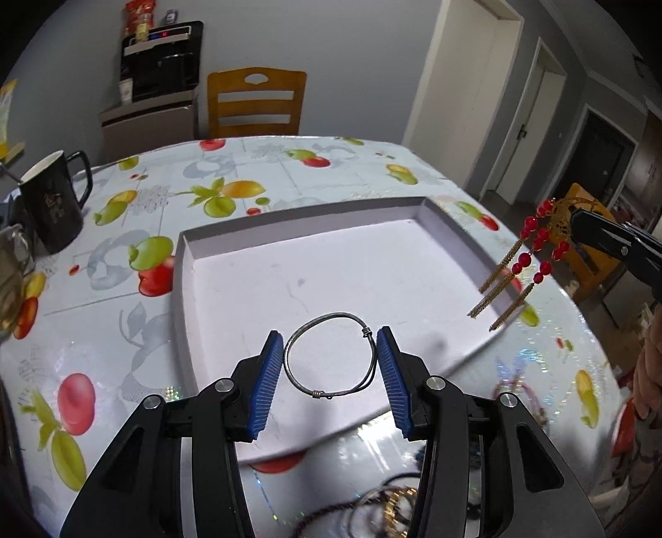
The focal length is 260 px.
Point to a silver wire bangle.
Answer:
(292, 373)

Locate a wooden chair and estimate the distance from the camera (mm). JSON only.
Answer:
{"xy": [257, 104], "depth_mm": 857}

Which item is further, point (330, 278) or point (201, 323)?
point (330, 278)

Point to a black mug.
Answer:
[52, 203]

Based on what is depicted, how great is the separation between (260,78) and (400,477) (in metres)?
1.219

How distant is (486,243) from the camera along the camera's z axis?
339 mm

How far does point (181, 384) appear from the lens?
0.145m

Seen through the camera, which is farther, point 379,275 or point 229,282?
point 379,275

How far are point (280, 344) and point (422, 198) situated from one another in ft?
0.900

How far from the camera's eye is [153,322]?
0.562 ft

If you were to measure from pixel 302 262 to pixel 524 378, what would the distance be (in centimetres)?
25.6

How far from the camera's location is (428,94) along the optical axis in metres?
1.321

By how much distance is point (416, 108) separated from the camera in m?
1.357

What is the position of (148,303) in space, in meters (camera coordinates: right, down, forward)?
(-0.161, 0.026, 0.181)

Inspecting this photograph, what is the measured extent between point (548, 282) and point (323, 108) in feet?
4.372

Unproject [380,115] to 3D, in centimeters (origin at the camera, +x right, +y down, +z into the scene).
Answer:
(30.2, -97.2, 132.4)

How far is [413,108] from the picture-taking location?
4.426 ft

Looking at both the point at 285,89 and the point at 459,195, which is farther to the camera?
the point at 285,89

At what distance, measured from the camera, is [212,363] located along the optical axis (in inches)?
6.28

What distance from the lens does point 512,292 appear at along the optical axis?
0.726 ft
